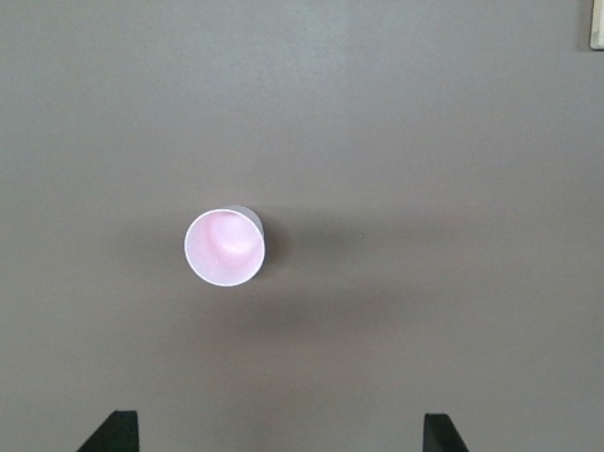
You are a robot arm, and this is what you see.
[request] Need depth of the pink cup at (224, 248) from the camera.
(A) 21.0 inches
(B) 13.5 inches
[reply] (A)
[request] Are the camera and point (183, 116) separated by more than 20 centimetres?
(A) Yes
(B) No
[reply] (A)
